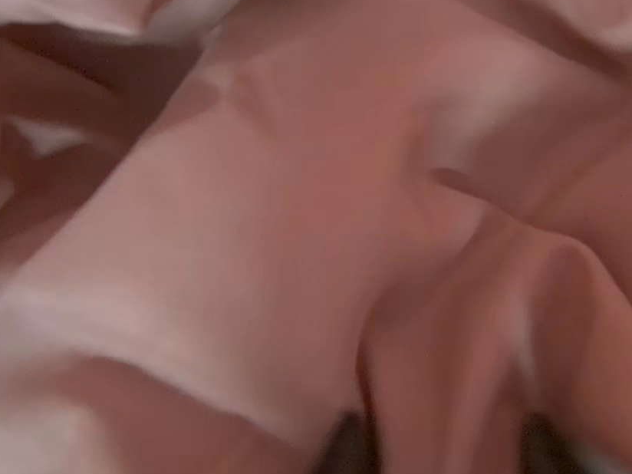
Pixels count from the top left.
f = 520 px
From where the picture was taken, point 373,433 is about 88 mm away.
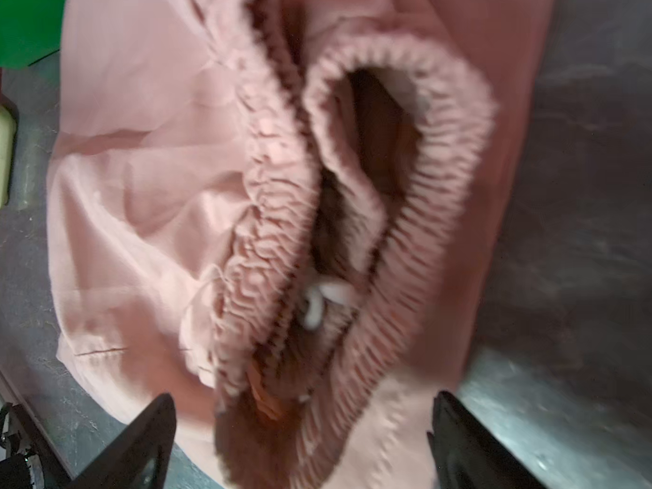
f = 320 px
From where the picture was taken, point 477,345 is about 128 mm away.
